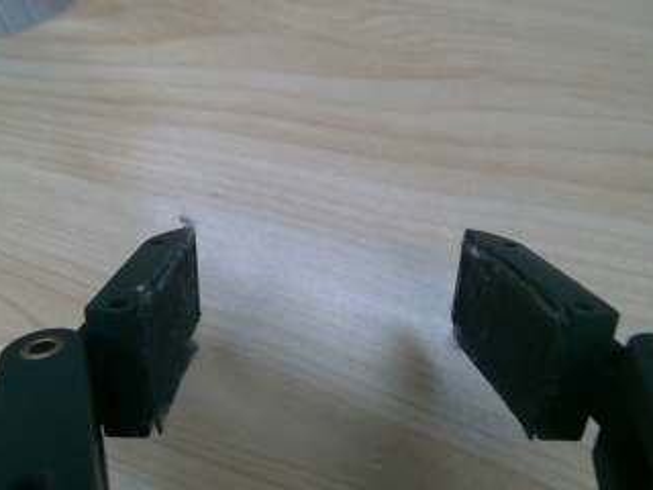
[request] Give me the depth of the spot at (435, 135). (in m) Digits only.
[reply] 0.152
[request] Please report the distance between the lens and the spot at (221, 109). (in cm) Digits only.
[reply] 14.9
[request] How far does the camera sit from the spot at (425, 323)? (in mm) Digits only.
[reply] 119
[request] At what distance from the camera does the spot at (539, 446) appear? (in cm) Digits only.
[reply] 10.8
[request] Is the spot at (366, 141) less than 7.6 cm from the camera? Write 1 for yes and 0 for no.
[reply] 0
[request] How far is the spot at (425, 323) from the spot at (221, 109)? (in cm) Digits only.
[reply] 9.6
